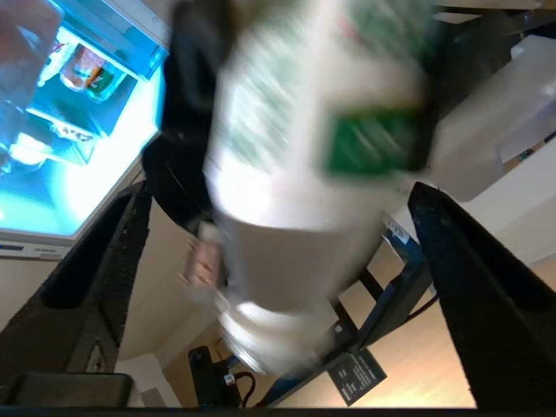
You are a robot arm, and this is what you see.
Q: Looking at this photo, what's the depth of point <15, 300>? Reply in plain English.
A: The depth of point <15, 300> is 39.3 in.
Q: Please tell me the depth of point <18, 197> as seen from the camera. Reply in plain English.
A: Point <18, 197> has a depth from the camera of 36.1 in.
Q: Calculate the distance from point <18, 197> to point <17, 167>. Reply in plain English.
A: The distance separating point <18, 197> and point <17, 167> is roughly 3.1 in.
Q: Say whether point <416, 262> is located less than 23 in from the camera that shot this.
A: Yes.
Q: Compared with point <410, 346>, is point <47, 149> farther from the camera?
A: No.
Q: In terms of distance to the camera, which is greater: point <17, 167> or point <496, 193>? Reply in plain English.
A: Comparing point <496, 193> and point <17, 167>, the more distant object is point <17, 167>.
